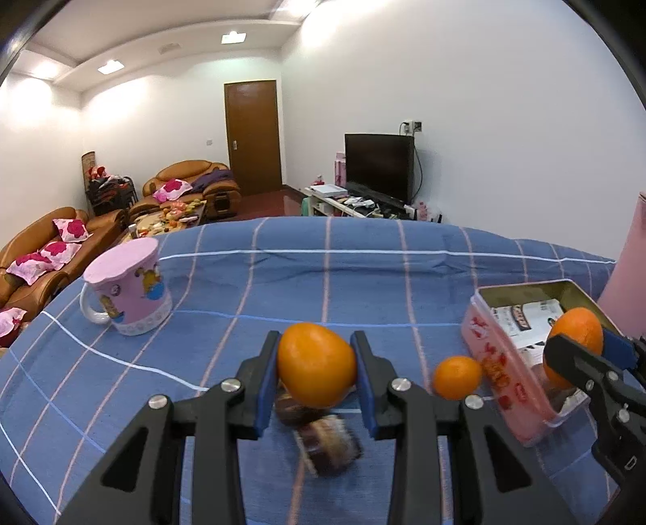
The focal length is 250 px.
<question>what's the real distance the spot at pixel 180,228 to the spot at pixel 316,288
Round it.</question>
<answer>Close to 1.6 m.</answer>
<question>What's the distance to the spot at pixel 323,151 from the camera position? Round it.</question>
<answer>It's roughly 2.6 m from the lens.</answer>
<question>How far back from the lens is the spot at pixel 233,332? Round it.</question>
<answer>It's about 0.2 m away.</answer>
<question>Farther one, the spot at pixel 316,288 or the spot at pixel 370,135?</question>
<answer>The farther one is the spot at pixel 370,135.</answer>
<question>Measure the spot at pixel 233,332 to the spot at pixel 464,219, straight line. Round it.</question>
<answer>I'd say 1.4 m.</answer>
